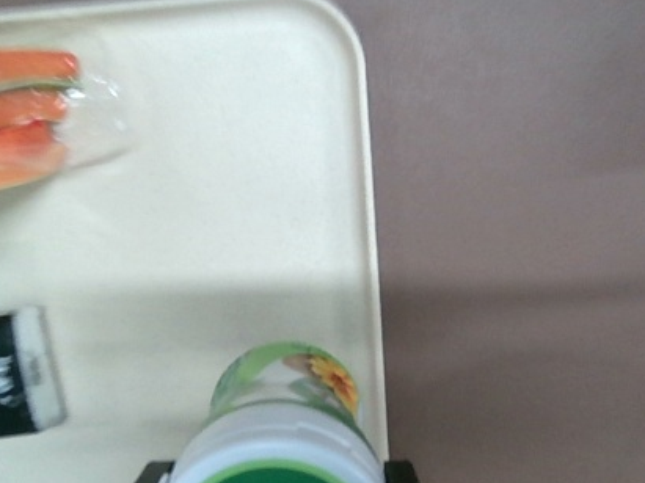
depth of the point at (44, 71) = 24.3 centimetres
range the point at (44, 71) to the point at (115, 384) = 14.0 centimetres
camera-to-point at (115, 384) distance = 27.9 centimetres
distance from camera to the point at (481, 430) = 27.6 centimetres
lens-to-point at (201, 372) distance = 27.6 centimetres
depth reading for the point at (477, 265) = 26.8 centimetres
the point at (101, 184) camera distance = 26.9 centimetres
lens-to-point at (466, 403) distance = 27.5 centimetres
